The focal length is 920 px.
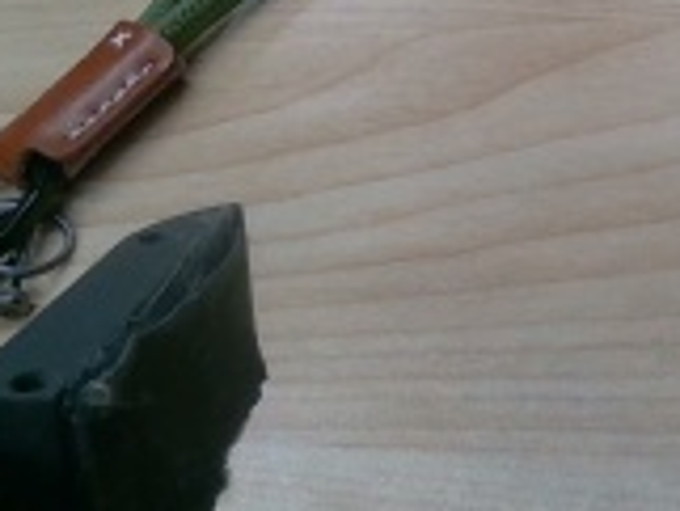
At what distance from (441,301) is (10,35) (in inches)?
5.72

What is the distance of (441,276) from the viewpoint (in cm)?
14.4

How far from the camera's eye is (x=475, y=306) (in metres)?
0.138

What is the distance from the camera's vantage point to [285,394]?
0.143m

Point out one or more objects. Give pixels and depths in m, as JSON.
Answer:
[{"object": "green keychain", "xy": [57, 124], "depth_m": 0.185}]

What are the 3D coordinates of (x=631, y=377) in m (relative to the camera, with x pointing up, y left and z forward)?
(-0.017, -0.040, 0.122)

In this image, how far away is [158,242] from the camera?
94 millimetres

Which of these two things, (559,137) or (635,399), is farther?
(559,137)

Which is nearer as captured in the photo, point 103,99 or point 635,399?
point 635,399

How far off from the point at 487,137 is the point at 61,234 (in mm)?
82

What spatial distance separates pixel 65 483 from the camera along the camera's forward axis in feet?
0.232

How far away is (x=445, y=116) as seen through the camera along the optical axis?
0.164 meters

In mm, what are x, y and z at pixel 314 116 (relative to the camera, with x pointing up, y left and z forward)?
(27, 4, 178)

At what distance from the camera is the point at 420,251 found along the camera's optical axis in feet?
0.488

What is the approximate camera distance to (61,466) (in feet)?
0.231

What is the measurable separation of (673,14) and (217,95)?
0.301ft

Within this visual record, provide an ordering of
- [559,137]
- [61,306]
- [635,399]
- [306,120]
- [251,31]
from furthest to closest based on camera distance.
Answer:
[251,31] → [306,120] → [559,137] → [635,399] → [61,306]

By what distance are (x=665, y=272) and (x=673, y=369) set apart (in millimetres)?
16
